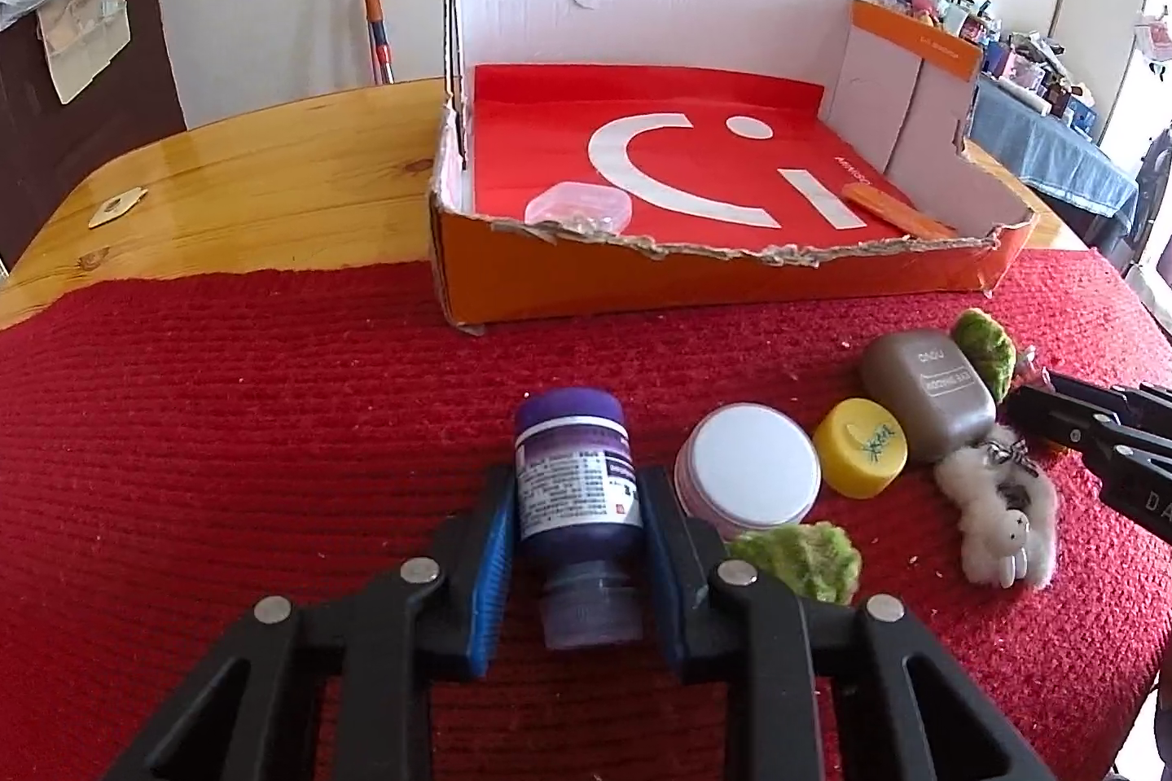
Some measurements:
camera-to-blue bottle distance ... 9.8 cm
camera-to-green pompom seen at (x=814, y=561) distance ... 9.2 cm
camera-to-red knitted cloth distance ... 12.2 cm
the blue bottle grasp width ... 2.5 cm
